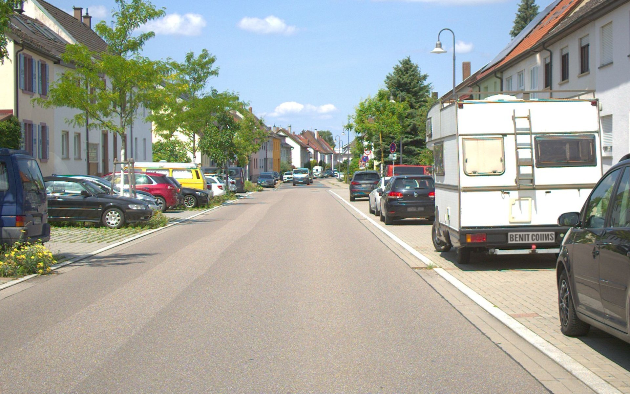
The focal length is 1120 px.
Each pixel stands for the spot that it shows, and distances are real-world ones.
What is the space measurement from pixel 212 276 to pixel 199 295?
2.50 m

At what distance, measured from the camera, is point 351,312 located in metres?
12.6

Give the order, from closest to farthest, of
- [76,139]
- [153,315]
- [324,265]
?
[153,315], [324,265], [76,139]

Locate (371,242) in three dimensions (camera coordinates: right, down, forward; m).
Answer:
(1.29, 1.08, 24.60)

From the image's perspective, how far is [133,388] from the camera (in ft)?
26.4

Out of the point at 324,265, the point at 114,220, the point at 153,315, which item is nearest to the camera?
the point at 153,315

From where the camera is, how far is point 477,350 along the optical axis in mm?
9797

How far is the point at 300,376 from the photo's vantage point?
8511 mm

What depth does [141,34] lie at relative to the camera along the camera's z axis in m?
33.8

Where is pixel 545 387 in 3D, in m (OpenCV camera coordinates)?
(1.68, 1.39, 8.11)

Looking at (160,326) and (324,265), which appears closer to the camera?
(160,326)

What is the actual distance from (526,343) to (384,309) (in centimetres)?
268

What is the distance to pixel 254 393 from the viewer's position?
787cm

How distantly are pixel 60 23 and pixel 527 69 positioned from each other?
90.4 feet

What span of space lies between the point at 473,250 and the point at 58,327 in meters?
8.55

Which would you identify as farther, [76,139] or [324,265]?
[76,139]

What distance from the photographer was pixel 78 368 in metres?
8.88

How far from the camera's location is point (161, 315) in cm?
1220

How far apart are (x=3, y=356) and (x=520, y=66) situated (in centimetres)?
4867

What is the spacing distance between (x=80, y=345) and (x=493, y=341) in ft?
12.3

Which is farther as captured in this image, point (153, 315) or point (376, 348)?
point (153, 315)

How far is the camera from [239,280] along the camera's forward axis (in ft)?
52.4

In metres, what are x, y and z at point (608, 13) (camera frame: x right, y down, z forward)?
(9.51, -5.73, 36.14)
